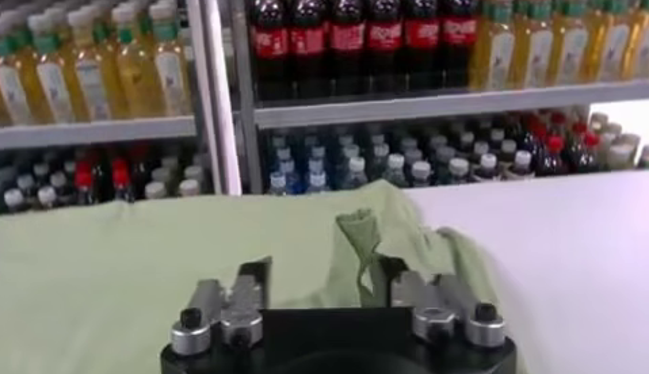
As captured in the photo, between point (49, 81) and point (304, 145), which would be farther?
point (304, 145)

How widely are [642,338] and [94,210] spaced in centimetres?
41.4

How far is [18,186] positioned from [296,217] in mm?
887

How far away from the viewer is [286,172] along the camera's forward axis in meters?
0.972

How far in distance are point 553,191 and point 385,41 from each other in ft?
1.685

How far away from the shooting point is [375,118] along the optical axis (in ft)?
2.836

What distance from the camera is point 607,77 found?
0.885 metres

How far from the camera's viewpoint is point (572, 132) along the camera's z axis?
99.5 centimetres

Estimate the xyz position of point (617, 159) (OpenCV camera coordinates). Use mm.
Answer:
(617, -59, 946)

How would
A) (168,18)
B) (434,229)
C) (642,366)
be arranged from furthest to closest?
(168,18) > (434,229) > (642,366)

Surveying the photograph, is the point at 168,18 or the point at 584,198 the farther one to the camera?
the point at 168,18

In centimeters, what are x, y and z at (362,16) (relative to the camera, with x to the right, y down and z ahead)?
(6.9, -31.6, 81.2)

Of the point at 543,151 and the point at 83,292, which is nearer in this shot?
the point at 83,292

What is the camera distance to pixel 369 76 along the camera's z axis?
2.817 ft

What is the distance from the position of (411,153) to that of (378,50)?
26.6 centimetres

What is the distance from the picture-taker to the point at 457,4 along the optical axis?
0.804m

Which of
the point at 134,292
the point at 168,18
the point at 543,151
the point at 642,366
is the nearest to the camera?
the point at 642,366

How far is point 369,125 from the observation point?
1.084 m

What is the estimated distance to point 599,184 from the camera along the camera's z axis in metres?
0.404

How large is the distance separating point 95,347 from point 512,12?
868mm

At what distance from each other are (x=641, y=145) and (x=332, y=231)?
3.217ft

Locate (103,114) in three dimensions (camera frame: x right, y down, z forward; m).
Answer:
(-0.425, -0.139, 0.831)

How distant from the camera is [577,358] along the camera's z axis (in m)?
0.242
